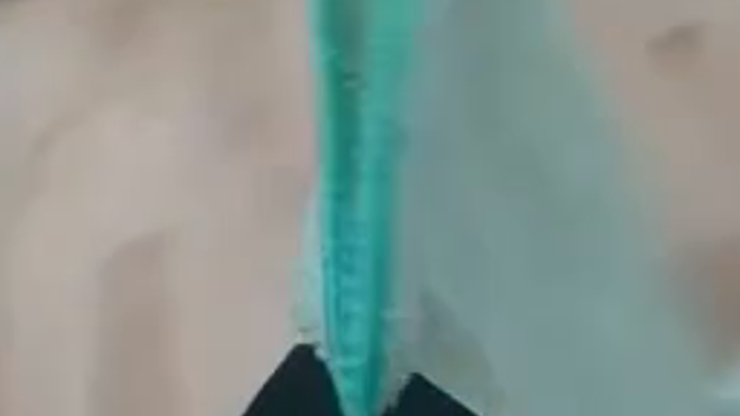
Query: Estimate the real-world distance between pixel x=596, y=408 and pixel x=510, y=379. Answer in centimetres.
Result: They're about 3.8 centimetres apart.
Query: Estimate the real-world distance between pixel x=163, y=221 and pixel x=657, y=359. Answer in centimetres.
Result: They're about 27.0 centimetres apart.
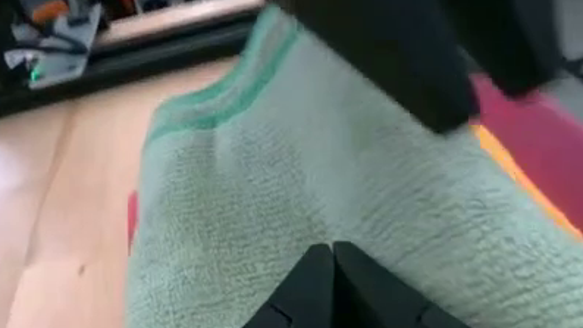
Query: Estimate the real-world distance between pixel x=146, y=97 and pixel x=187, y=241. Answer in centimetres.
Result: They're about 30.7 centimetres apart.
Query: Estimate the real-world distance between pixel x=429, y=271 and pixel x=549, y=46. Answer in centimetres.
Result: They're about 4.9 centimetres apart.
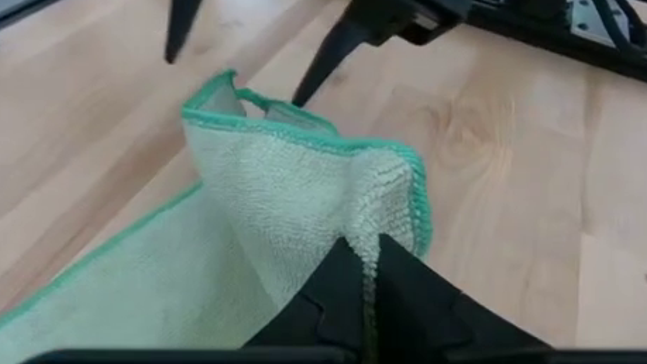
Query: Estimate the real-world distance between pixel x=134, y=167 and pixel x=635, y=69. Answer in centimetres.
Result: They're about 41.0 centimetres apart.
Query: Estimate the real-world distance between pixel x=247, y=230 and pixel x=71, y=131. Answer in centimetres.
Result: They're about 18.3 centimetres apart.
